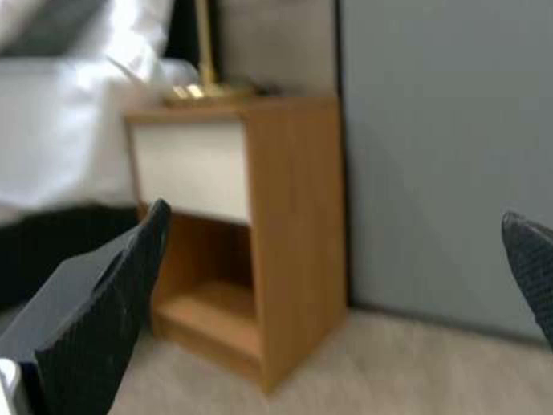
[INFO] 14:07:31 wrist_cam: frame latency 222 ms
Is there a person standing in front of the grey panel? No, nobody is there.
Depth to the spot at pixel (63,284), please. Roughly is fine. 9 centimeters
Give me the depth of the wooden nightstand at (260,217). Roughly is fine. 72 centimeters
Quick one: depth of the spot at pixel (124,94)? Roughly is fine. 88 centimeters
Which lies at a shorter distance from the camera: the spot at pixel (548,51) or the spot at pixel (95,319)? the spot at pixel (95,319)
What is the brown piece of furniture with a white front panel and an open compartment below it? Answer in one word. Nightstand
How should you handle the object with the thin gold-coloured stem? Grip it gently by the stem and keep it upright so it doesn't tip over.
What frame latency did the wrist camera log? The wrist camera logged a frame latency of 222 ms.
